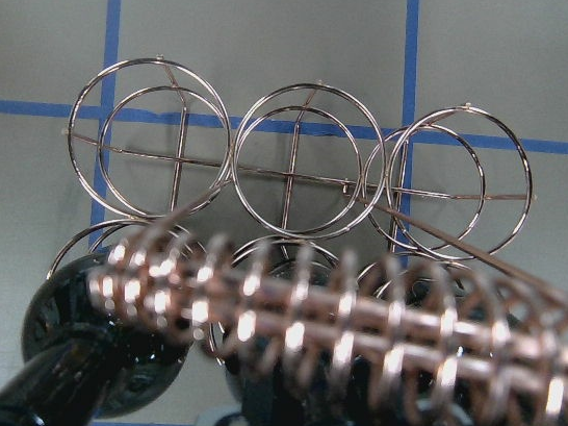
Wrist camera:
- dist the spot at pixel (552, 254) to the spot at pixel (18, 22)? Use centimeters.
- 45.8 centimetres
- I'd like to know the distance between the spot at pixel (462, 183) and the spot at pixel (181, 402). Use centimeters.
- 27.8 centimetres
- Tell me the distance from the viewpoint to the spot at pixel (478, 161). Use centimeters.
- 38.0 centimetres
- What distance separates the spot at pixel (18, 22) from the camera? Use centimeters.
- 36.3 centimetres
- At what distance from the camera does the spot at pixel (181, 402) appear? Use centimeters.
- 37.3 centimetres
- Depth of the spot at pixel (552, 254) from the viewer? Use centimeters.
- 38.9 centimetres
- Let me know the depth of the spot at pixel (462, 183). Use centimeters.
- 38.4 centimetres
